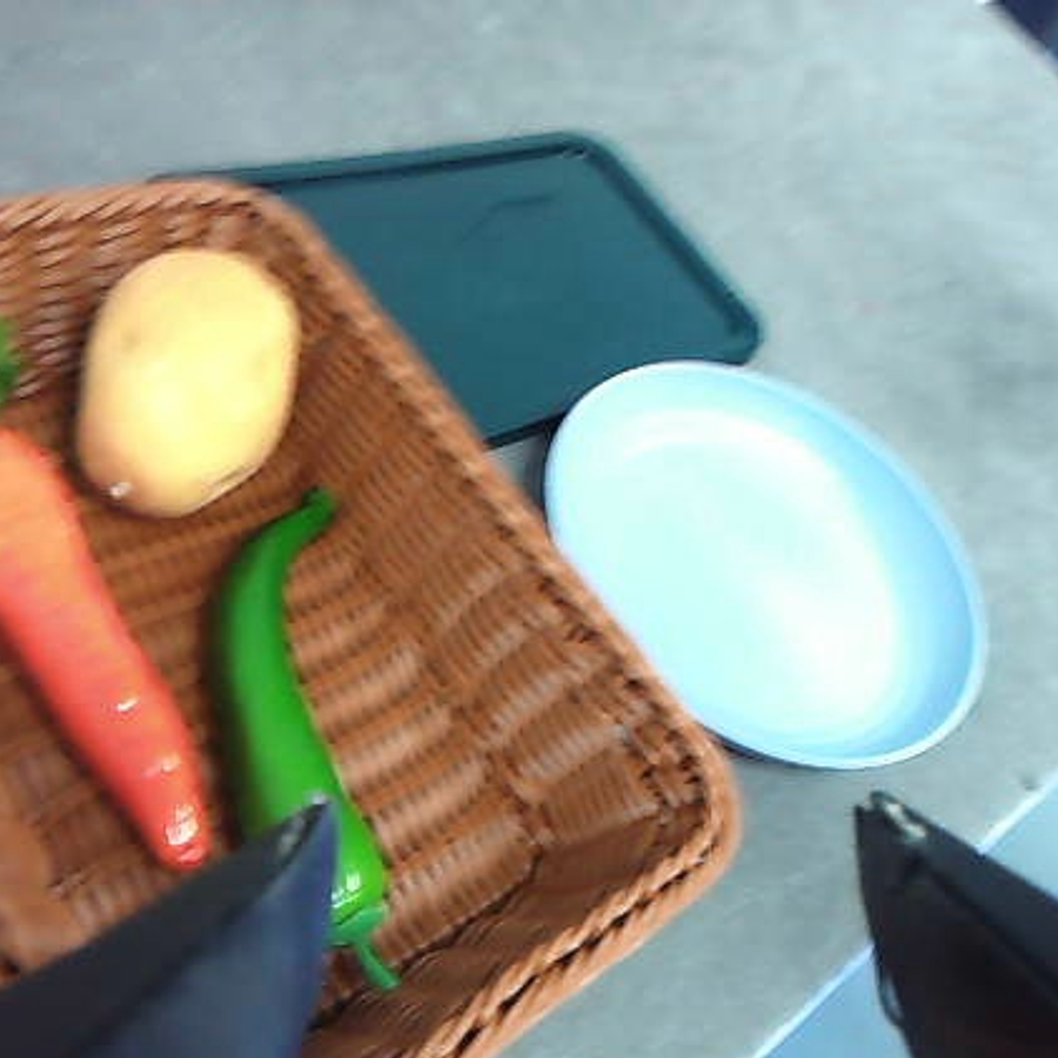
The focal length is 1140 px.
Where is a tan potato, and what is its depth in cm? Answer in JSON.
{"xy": [187, 378], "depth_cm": 33.4}
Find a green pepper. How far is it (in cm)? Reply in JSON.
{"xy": [270, 712], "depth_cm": 31.5}
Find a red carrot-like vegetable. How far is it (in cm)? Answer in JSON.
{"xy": [51, 632], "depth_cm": 30.0}
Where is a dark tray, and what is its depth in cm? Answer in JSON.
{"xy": [496, 265], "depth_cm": 53.3}
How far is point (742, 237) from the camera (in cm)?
63.9
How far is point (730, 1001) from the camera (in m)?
0.369
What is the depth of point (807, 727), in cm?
44.7
